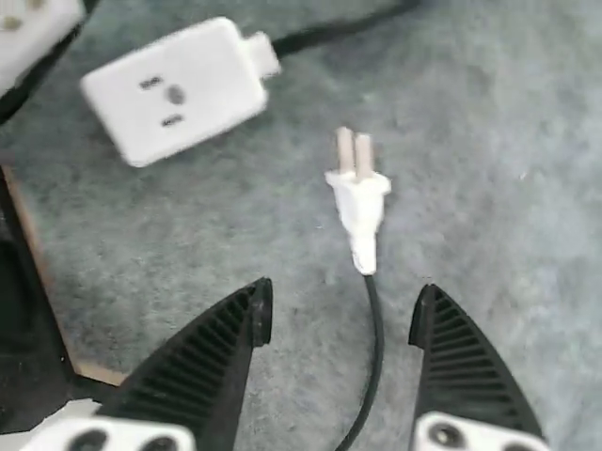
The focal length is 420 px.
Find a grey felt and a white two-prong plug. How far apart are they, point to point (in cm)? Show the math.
Grey felt: pixel (475, 94), depth ≈ 15.1 cm
White two-prong plug: pixel (360, 188), depth ≈ 14.8 cm
Difference across the image ≈ 5.3 cm
Depth difference = 15.1 − 14.8 = 0.3 cm
Straight-line distance = √(difference across the image² + depth difference²) = √(5.3² + 0.3²) = 5.3 cm
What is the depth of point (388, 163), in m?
0.156
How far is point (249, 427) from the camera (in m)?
0.188
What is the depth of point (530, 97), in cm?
15.2
